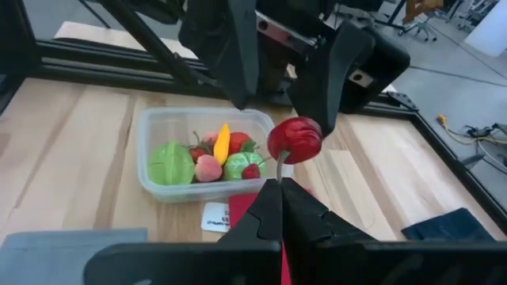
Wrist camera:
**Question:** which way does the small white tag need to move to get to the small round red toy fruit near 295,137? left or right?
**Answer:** Right

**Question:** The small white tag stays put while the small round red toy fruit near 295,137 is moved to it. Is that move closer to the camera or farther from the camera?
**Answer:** Farther

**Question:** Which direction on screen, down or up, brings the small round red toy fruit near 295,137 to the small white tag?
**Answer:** Down

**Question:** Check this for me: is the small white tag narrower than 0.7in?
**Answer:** No

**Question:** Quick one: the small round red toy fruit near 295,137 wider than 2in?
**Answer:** No

